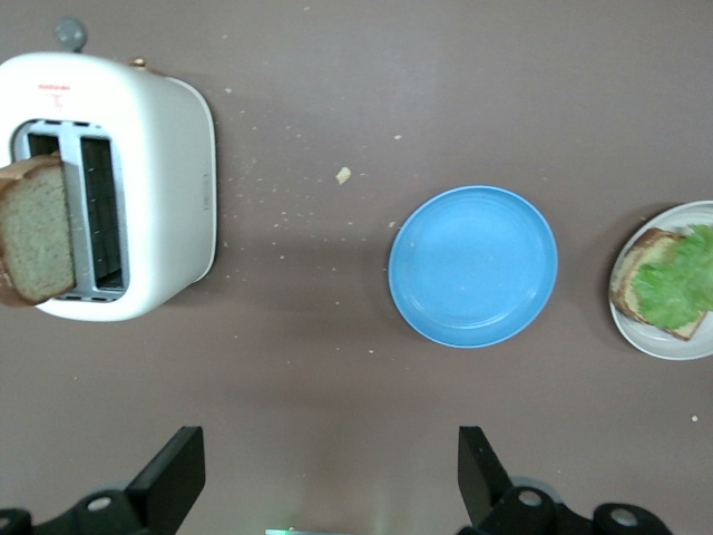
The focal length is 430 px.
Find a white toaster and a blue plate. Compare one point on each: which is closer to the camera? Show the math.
White toaster: at (129, 128), depth ≈ 33.9 cm
Blue plate: at (474, 255), depth ≈ 52.3 cm
Depths: 33.9 < 52.3
Answer: white toaster
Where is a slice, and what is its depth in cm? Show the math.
Location: (36, 242)
Edges: (37, 156), (37, 303)
Size in pixels = 303 - 156 = 147 px
Actual size ≈ 11.3 cm
Depth = focal length * actual size / size in pixels = 430 * 11.3 / 147 = 33.1 cm
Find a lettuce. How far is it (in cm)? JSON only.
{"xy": [674, 289], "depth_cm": 49.2}
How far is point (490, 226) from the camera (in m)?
0.512
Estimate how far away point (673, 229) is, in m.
0.516
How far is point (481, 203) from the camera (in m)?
0.501
